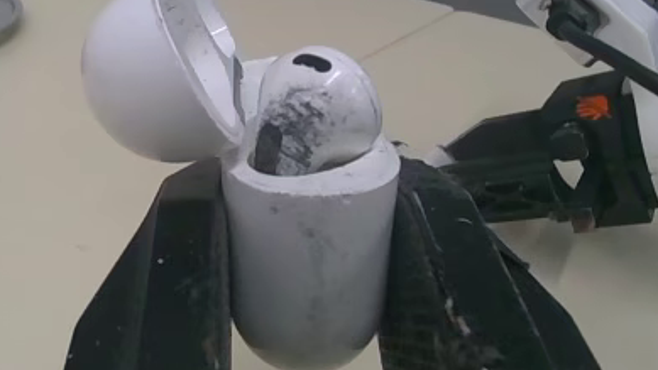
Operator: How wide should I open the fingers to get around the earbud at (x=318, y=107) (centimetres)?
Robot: Approx. 1.4 centimetres.
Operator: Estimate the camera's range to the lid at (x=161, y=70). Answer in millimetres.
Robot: Approx. 73 millimetres.
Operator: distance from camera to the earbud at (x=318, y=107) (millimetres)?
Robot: Approx. 74 millimetres.
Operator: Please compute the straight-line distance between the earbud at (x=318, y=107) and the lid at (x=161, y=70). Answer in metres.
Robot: Approx. 0.018 metres.
